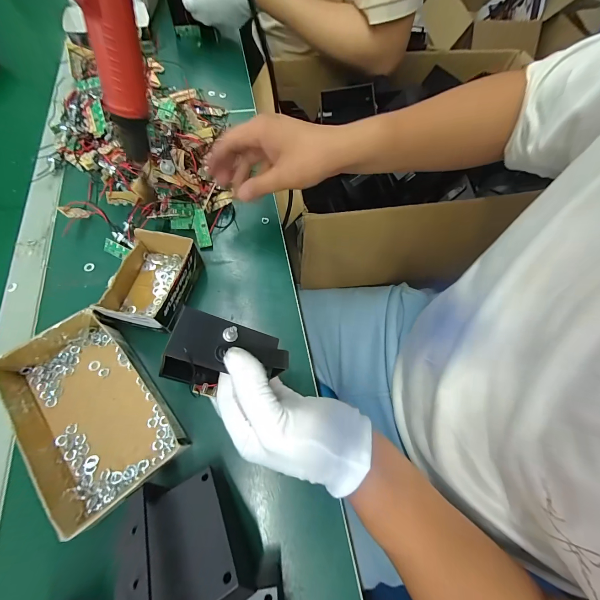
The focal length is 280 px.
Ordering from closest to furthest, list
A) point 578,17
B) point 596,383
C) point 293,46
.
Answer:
point 596,383
point 293,46
point 578,17

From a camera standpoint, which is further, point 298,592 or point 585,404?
point 298,592

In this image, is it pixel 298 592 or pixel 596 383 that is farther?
pixel 298 592

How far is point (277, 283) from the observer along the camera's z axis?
365mm

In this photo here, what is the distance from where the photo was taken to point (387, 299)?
510 millimetres

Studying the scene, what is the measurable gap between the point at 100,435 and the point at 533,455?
0.385 meters

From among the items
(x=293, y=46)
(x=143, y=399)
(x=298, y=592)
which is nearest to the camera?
(x=298, y=592)

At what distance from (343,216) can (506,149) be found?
20.6cm

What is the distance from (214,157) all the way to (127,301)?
19.7 centimetres

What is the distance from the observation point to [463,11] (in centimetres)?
174.2

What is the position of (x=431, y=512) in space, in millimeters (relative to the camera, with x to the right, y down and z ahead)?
(101, 164, 214)

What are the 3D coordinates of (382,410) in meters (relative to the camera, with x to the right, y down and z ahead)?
(0.120, 0.161, 0.402)

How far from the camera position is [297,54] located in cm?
61.0

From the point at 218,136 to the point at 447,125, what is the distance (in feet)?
0.974

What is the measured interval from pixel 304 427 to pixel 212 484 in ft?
0.352

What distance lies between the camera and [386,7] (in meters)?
0.428

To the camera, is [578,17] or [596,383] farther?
[578,17]

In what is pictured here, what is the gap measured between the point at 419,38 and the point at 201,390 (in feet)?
5.329

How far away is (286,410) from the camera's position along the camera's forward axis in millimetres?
203

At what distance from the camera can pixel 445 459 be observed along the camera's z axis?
0.293 meters

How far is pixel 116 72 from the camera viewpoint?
8.67 inches

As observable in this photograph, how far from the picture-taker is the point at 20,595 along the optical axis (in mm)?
230

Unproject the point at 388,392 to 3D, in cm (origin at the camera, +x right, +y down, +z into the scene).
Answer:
(13.2, 13.8, 41.5)
